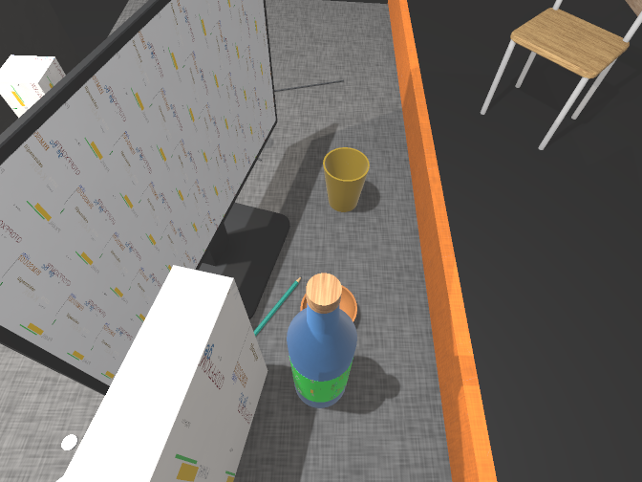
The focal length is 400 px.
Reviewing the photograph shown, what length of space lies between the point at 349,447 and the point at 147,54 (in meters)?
0.52

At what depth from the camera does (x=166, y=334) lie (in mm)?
318

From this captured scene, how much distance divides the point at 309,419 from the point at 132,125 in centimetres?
42.7

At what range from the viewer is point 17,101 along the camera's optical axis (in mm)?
689

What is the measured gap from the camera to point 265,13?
59.3cm

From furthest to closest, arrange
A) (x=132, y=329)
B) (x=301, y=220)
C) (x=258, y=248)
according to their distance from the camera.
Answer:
(x=301, y=220) > (x=258, y=248) > (x=132, y=329)

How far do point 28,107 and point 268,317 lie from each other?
0.54 m

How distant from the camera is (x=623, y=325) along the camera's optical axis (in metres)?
1.52

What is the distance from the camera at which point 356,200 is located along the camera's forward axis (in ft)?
2.41

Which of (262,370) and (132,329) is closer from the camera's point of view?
(132,329)

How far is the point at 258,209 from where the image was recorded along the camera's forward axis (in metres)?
0.74

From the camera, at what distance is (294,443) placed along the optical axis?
0.54 meters

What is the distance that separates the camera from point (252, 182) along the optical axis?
79.1 centimetres

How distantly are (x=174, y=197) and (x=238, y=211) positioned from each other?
0.26 meters

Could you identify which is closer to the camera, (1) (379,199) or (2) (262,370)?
(2) (262,370)

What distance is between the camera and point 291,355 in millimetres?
414

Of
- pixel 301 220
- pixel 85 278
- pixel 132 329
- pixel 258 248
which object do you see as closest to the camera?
pixel 85 278

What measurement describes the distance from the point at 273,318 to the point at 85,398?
27.7 cm

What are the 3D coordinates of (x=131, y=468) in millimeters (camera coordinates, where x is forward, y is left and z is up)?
(268, 125, -150)

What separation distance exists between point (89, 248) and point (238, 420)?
256mm

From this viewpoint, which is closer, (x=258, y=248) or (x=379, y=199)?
(x=258, y=248)

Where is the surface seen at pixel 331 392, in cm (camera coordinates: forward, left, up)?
(49.0, -1.3, -18.8)

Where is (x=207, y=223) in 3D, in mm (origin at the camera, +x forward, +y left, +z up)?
(579, 162, 25)
